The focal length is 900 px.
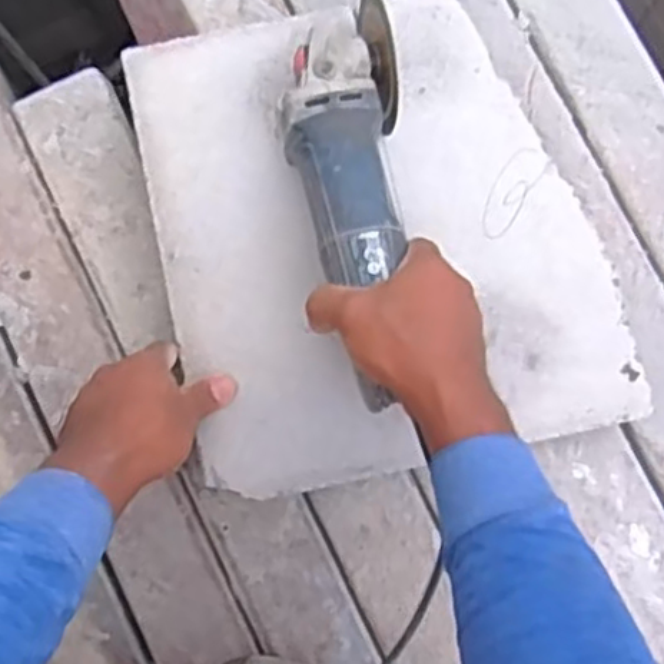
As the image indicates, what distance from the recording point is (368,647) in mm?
662

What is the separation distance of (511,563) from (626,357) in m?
0.26

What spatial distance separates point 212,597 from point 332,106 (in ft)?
1.21

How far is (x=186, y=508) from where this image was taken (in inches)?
26.91

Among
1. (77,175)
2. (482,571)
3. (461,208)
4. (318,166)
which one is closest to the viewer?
(482,571)

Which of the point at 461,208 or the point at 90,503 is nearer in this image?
the point at 90,503

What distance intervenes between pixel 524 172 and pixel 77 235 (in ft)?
1.15

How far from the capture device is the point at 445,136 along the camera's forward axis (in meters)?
0.67

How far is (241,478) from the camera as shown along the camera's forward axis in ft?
2.07

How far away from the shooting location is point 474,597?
0.45 meters

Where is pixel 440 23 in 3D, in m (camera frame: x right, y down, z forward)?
(0.082, -0.233, 0.689)

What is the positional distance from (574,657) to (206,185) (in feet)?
1.36

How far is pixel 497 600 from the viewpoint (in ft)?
1.43

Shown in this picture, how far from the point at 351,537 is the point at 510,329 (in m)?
0.20

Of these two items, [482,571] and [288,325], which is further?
[288,325]

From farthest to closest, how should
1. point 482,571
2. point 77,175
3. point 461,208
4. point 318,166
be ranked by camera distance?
point 77,175
point 461,208
point 318,166
point 482,571

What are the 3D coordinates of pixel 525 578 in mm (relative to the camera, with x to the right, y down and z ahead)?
(94, 120, 432)

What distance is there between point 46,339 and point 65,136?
16.6cm

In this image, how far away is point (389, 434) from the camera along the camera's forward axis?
2.096 feet

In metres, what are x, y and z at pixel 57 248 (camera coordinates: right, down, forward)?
(-0.218, -0.067, 0.720)

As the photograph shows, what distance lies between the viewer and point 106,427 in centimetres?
52.4

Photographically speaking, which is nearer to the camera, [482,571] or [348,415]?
[482,571]

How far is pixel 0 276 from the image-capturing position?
0.72m
